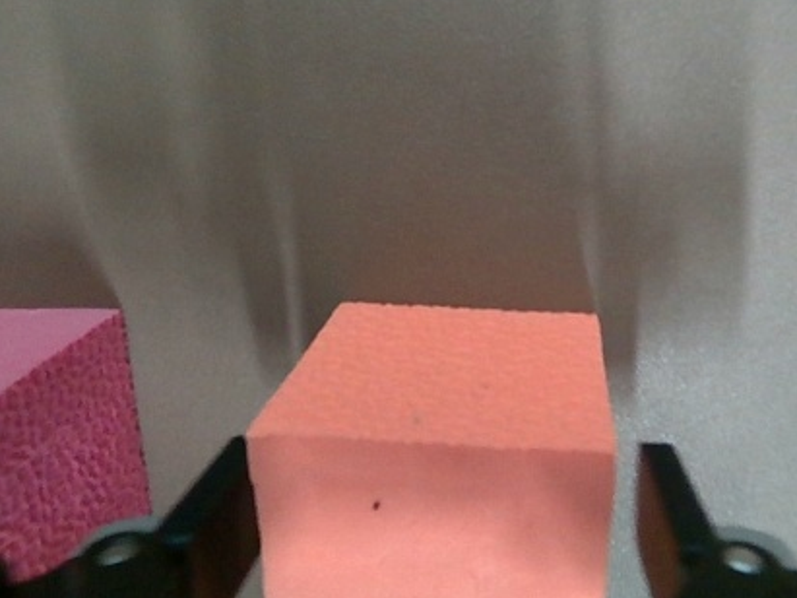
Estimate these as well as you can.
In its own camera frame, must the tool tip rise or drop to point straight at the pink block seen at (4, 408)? Up
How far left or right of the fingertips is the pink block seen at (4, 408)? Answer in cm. Left by 8.3 cm
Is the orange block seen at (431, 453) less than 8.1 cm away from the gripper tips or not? Yes
